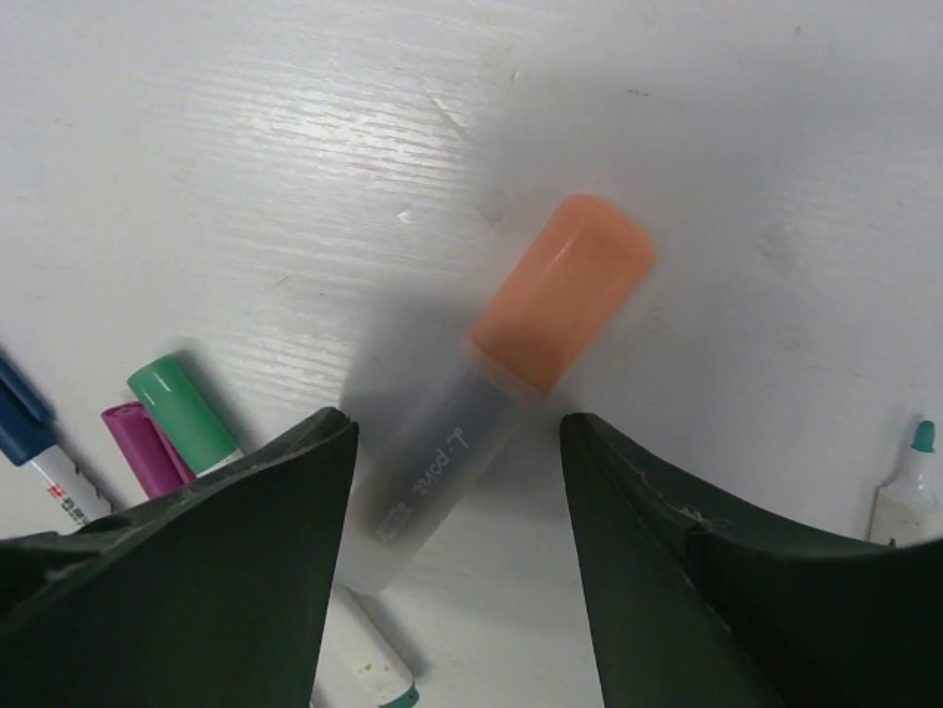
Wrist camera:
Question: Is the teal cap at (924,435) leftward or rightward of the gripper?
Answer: Looks like right.

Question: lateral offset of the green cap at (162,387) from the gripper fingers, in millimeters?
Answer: 74 millimeters left or so.

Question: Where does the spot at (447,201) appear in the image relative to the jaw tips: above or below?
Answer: In the image, the spot at (447,201) is above the jaw tips.

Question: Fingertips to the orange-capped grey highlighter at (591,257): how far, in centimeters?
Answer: Close to 5.5 centimeters.

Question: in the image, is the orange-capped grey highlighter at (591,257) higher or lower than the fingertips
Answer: In the image, the orange-capped grey highlighter at (591,257) appears higher than the fingertips.

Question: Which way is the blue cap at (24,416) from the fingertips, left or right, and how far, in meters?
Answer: Should be 0.117 meters left.

